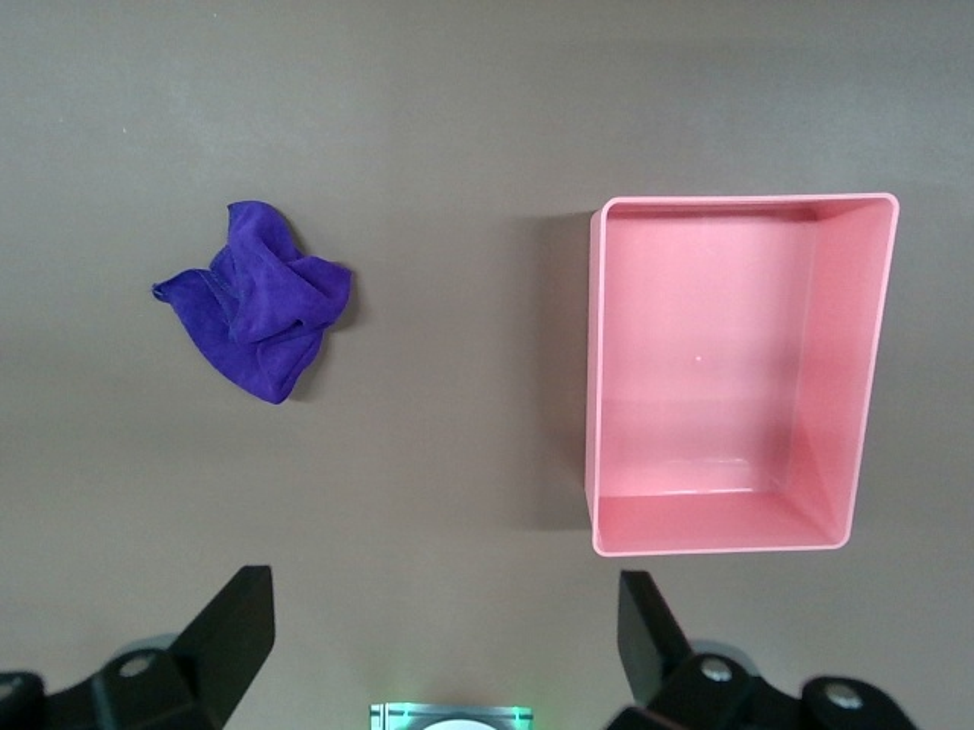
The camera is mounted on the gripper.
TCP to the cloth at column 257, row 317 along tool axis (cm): 39.0
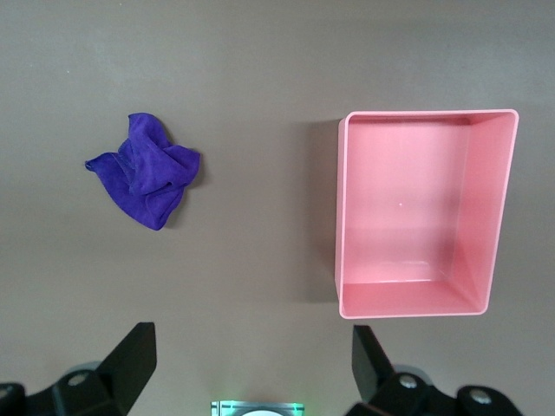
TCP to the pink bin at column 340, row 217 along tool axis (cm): 37.1
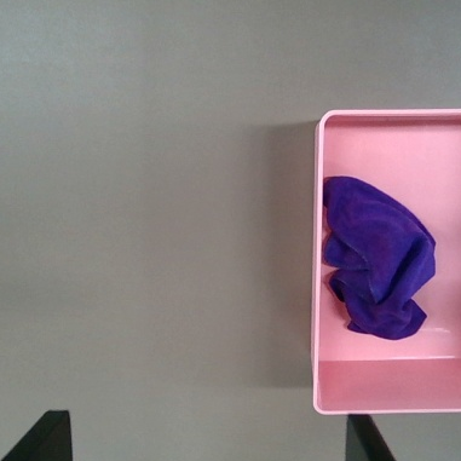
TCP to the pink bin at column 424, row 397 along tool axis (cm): 35.5
